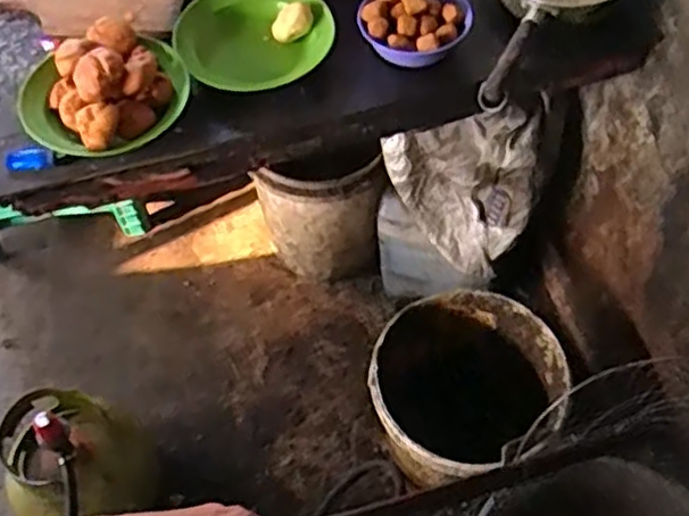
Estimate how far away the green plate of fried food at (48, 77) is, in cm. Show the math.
Edges: (17, 117), (191, 86)
True span ≈ 22.7 cm
Span in the image = √((191 - 17)² + (117 - 86)²) = 177 px
Focal length ≈ 770 px
Depth = focal length × true span / span in the image = 770 × 22.7 / 177 = 98.8 cm
